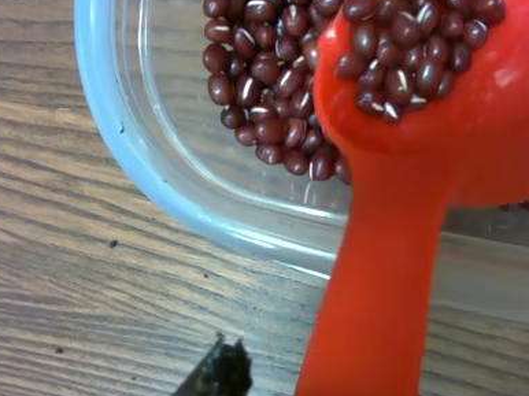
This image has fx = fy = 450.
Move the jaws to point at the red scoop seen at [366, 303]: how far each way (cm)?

Right: 0.9 cm / up: 3.2 cm.

